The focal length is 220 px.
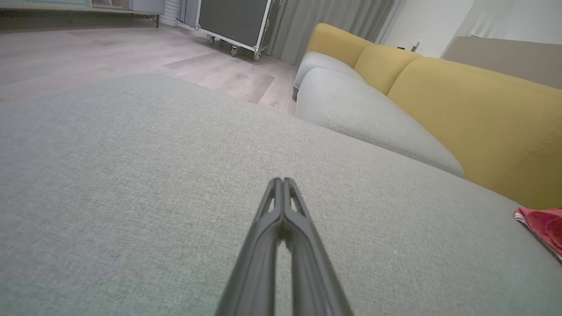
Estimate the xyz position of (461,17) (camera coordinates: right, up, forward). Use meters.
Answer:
(1.301, 1.082, 1.464)

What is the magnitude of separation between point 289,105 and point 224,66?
77.7cm

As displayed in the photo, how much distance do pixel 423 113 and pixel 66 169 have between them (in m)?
1.327

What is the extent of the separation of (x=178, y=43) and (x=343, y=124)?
2148 millimetres

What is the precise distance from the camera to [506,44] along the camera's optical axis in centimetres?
106.3

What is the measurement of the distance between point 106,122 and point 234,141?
14.2 cm

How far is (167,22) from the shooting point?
2.587 metres

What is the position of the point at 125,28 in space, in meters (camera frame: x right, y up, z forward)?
(-1.444, 1.297, 1.925)

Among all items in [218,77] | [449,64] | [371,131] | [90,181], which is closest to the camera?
[90,181]

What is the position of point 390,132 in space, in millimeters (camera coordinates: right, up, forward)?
(351, 112, 681)

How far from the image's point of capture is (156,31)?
2181mm

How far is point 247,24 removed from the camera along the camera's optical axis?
2208mm

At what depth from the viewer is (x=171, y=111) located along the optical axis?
11.42 inches

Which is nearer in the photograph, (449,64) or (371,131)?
(371,131)

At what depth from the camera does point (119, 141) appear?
0.213 m

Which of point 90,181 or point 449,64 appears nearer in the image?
point 90,181

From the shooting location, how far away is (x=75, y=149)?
189 millimetres

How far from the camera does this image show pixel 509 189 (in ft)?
2.114

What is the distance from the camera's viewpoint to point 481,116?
0.766m

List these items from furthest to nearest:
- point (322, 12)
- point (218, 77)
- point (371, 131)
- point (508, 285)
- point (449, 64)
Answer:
point (322, 12) → point (218, 77) → point (449, 64) → point (371, 131) → point (508, 285)

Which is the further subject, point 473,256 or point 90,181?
point 473,256

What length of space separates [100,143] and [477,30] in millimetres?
2158

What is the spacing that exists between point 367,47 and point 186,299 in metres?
2.803
